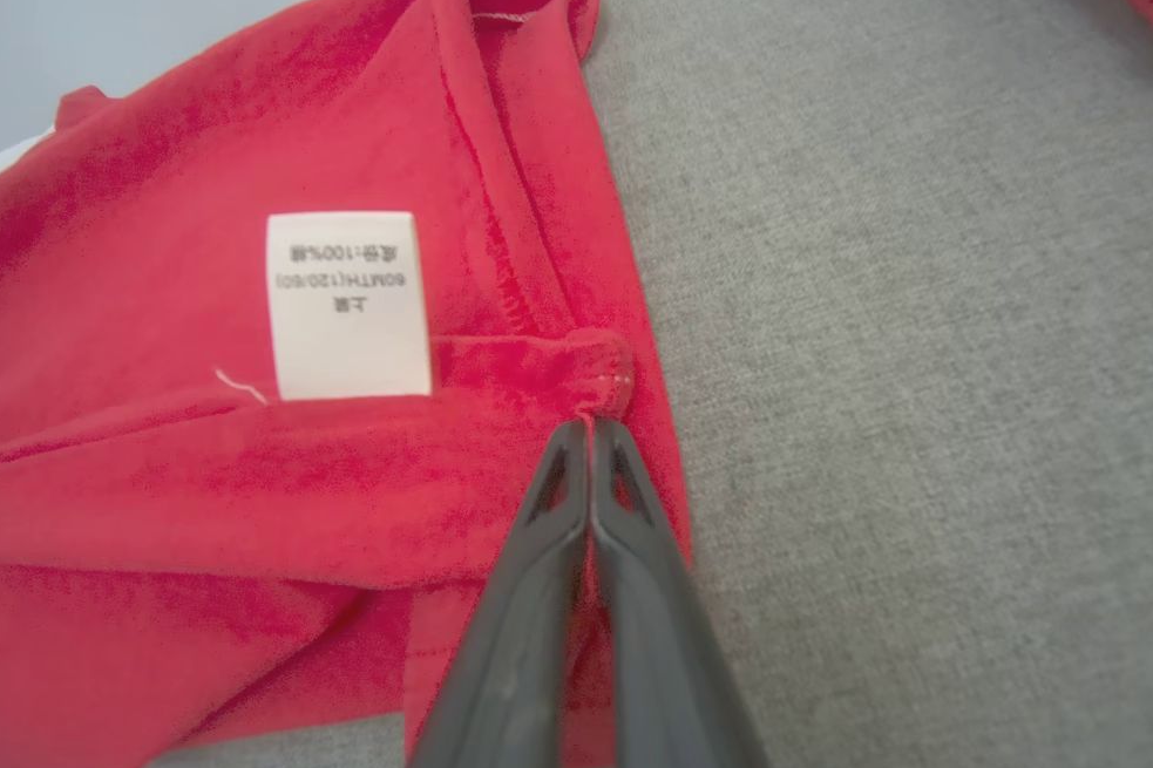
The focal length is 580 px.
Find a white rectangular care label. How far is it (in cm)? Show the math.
Position in the image: (343, 253)
Edges: (343, 213), (353, 397)
Apparent size = √((353 - 343)² + (397 - 213)²) = 184 px
True size ≈ 3.3 cm
Distance = focal length · true size / apparent size = 580 · 3.3 / 184 = 10.4 cm
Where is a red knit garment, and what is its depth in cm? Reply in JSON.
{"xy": [175, 562], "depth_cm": 10.5}
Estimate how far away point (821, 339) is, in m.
0.105
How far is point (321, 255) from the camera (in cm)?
9.9
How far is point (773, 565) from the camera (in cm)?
9.2
